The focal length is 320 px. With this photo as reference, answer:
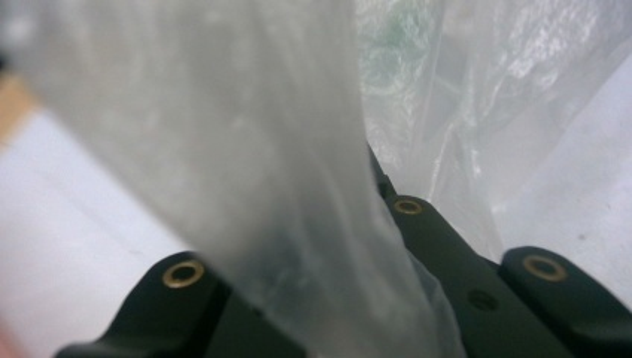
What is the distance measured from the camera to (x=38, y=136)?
0.229 m

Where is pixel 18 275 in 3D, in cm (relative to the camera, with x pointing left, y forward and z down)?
(17.8, 19.2, 5.7)

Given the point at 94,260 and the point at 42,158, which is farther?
the point at 42,158

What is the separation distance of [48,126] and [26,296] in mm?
117

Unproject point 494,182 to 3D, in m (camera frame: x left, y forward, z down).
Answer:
(-0.087, 0.157, 0.001)

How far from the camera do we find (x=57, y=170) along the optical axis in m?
0.213

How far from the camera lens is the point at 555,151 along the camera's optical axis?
5.97 inches

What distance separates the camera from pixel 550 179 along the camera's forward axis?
0.145 m

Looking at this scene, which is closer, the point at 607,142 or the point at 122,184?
the point at 607,142

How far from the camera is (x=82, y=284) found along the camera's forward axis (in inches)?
7.10

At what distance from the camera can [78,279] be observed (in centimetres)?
18.2

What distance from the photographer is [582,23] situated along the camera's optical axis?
0.164 meters

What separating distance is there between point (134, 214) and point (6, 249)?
0.091m

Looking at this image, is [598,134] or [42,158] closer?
[598,134]

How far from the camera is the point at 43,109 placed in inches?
9.22

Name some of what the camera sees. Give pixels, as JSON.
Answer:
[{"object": "film", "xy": [261, 149]}]

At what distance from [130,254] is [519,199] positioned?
0.203 metres
